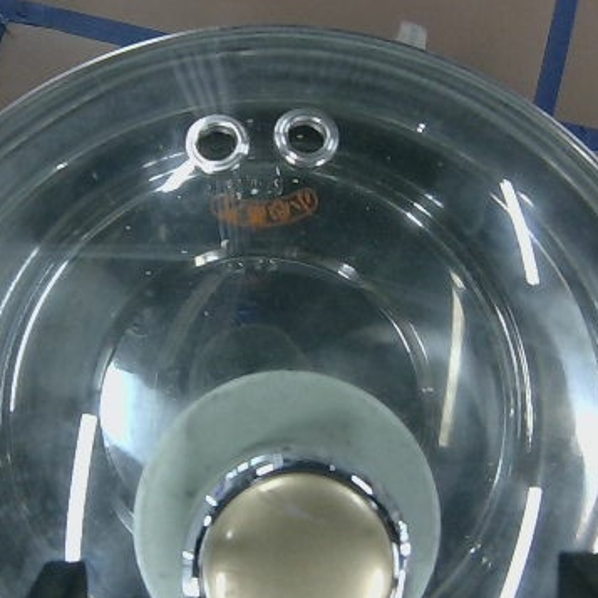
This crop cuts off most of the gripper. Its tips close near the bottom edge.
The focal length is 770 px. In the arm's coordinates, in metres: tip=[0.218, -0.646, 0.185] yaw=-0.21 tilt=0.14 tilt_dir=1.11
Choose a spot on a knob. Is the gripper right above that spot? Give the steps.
Knob: pixel (300, 565)
Going straight down, the gripper lands at: (318, 578)
Gap right in the picture ≈ -0.005 m
Gap up in the picture ≈ 0.008 m
Picture right, in the arm's axes = (cos(yaw), sin(yaw)) = (cos(-0.21), sin(-0.21)) = (0.978, -0.208)
Picture up, in the arm's axes = (-sin(yaw), cos(yaw)) = (0.208, 0.978)
Move = gap right * picture right + gap up * picture up = -0.005 * (0.978, -0.208) + 0.008 * (0.208, 0.978) = (-0.003, 0.009) m
New position = tip + move = (0.218, -0.646) + (-0.003, 0.009) = (0.215, -0.637) m
Length of the move = sqrt((-0.003)^2 + 0.009^2) = 0.009 m
Lined up (within 0.02 m)? 0.009 < 0.02, so yes
